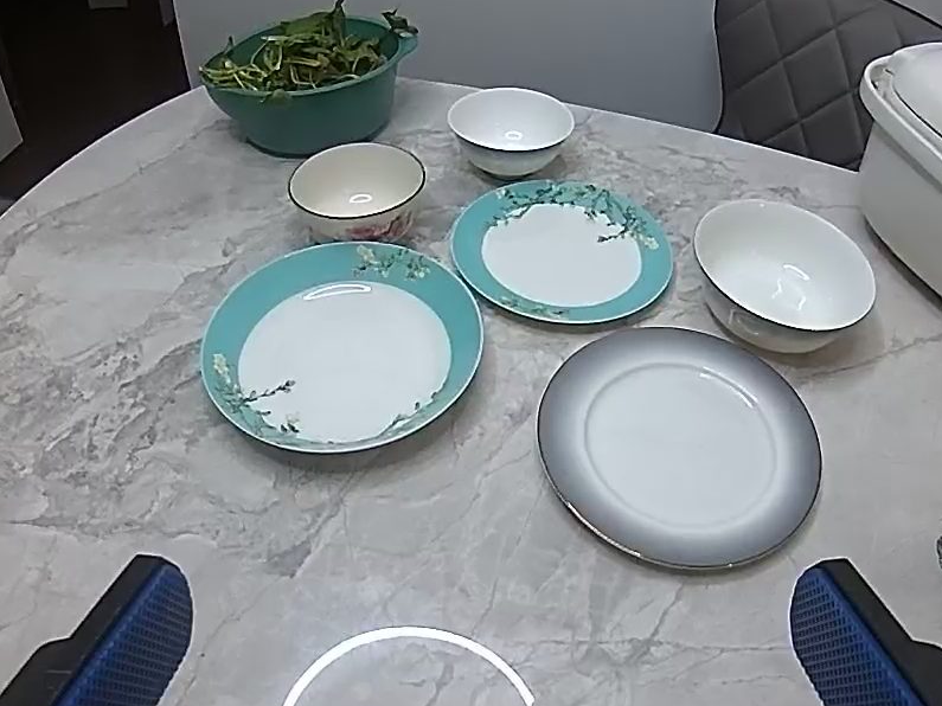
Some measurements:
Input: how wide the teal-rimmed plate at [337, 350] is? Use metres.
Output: 0.228 m
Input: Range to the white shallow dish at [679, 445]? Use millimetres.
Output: 546 mm
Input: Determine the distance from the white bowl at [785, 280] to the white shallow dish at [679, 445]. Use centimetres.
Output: 23.5 cm
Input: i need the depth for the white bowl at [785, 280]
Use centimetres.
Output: 66.7 cm
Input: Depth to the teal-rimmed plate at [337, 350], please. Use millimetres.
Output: 602 mm
